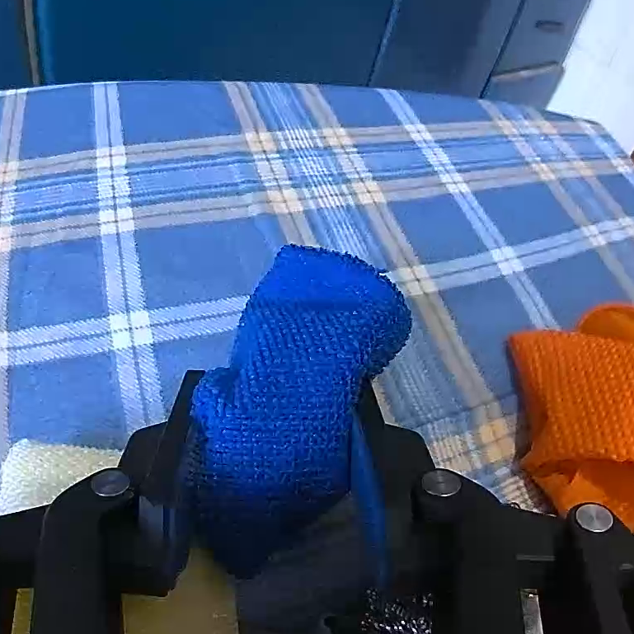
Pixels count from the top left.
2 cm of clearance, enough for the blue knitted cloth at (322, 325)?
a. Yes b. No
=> b
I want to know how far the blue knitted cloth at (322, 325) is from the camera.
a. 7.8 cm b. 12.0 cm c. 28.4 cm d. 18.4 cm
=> b
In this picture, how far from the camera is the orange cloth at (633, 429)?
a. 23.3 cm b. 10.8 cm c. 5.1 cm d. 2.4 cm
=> b
